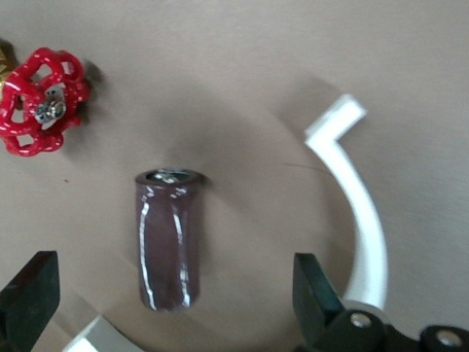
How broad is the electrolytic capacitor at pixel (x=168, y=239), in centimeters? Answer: roughly 3.1 centimeters
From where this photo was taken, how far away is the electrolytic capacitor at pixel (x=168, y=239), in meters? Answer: roughly 0.182 meters
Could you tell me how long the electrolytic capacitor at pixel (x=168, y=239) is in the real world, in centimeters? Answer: roughly 6.5 centimeters
